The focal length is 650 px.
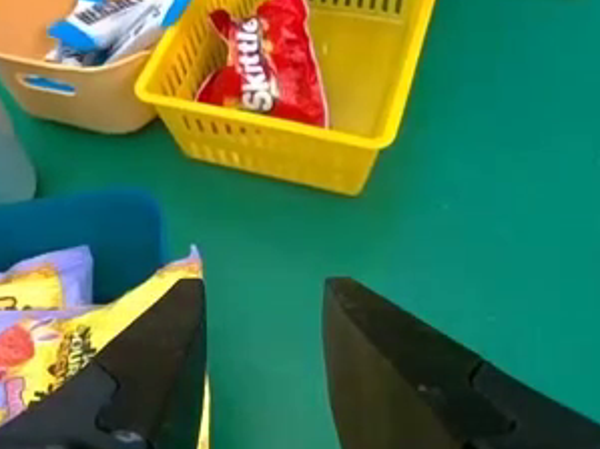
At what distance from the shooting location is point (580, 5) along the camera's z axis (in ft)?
1.27

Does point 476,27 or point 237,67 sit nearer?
point 237,67

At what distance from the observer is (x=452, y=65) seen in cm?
36.4

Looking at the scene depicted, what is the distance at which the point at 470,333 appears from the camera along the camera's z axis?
0.28 meters

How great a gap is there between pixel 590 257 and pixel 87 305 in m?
0.21

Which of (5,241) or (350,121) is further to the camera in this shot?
(350,121)

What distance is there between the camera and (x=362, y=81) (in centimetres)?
35.5

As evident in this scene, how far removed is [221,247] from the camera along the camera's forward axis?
30.1 centimetres

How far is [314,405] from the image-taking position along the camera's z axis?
0.26m

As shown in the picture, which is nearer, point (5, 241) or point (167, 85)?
point (5, 241)

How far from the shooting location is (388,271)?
296mm

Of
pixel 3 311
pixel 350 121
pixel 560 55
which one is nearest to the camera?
pixel 3 311

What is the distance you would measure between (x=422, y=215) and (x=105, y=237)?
145 millimetres

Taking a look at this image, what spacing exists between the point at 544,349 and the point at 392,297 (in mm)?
60

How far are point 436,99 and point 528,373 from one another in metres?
0.15

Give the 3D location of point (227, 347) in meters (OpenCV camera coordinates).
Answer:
(-0.031, 0.052, 0.275)

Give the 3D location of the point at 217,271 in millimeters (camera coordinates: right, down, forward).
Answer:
(-38, 21, 294)

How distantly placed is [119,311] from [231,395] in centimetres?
6.8

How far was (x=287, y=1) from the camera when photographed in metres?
0.34

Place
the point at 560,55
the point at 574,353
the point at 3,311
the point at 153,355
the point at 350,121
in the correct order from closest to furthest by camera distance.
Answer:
the point at 153,355 < the point at 3,311 < the point at 574,353 < the point at 350,121 < the point at 560,55

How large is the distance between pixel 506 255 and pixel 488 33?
0.464 ft

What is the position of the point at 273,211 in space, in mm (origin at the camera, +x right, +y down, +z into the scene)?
(-13, -6, 312)

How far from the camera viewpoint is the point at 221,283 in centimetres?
29.1
